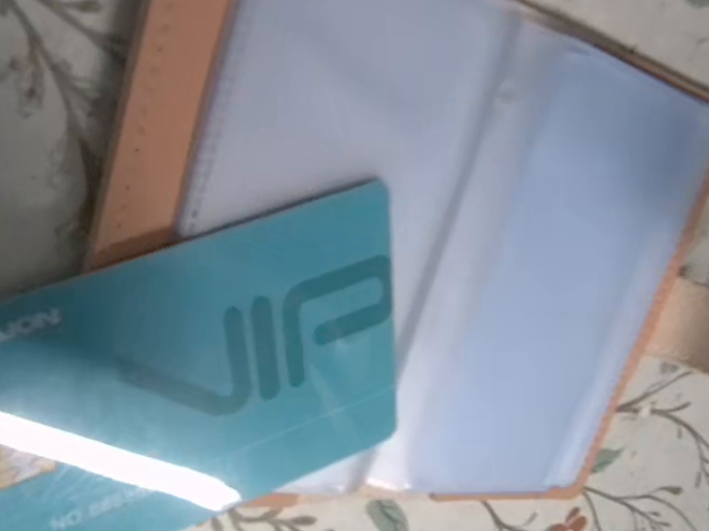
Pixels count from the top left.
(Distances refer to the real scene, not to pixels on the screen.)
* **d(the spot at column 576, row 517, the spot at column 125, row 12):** 190 mm
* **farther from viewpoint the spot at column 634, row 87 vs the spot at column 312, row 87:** The spot at column 634, row 87
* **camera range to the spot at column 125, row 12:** 110 mm
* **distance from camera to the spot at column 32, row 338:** 108 mm
